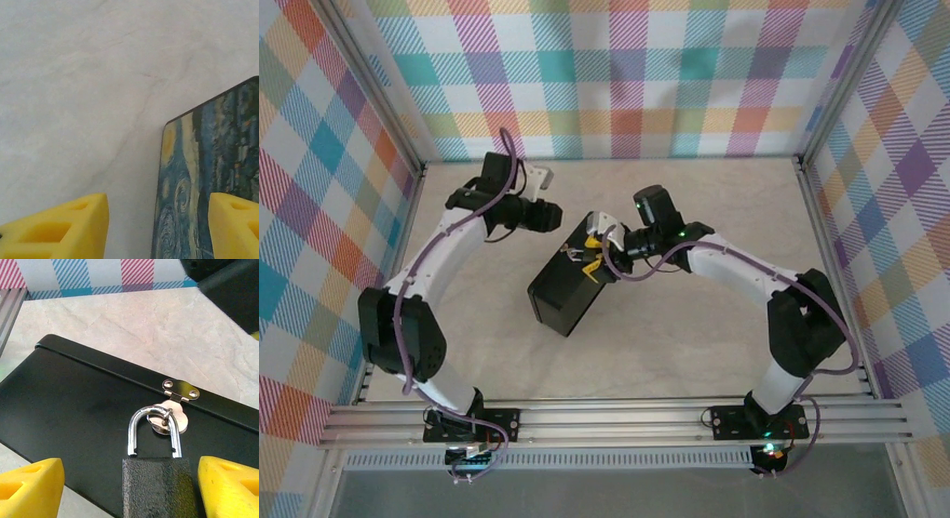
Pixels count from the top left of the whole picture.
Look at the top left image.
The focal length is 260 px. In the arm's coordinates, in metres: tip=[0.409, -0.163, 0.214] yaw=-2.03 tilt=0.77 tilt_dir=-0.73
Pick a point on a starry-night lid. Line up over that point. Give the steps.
Starry-night lid: at (212, 149)
Spot straight below the gripper: (112, 191)
Error right in the picture ≈ 0.057 m
Error up in the picture ≈ 0.031 m
Picture right, in the arm's axes = (cos(yaw), sin(yaw)) = (cos(-2.03), sin(-2.03)) = (-0.443, -0.896)
Picture up, in the arm's axes = (-sin(yaw), cos(yaw)) = (0.896, -0.443)
Move = error right · picture right + error up · picture up = 0.057 · (-0.443, -0.896) + 0.031 · (0.896, -0.443) = (0.003, -0.065) m
Goal = tip + move = (0.409, -0.163) + (0.003, -0.065) = (0.412, -0.228) m
Distance to move = √(0.003² + (-0.065)²) = 0.065 m
Lined up already (within 0.02 m)? 0.065 ≥ 0.02, so no
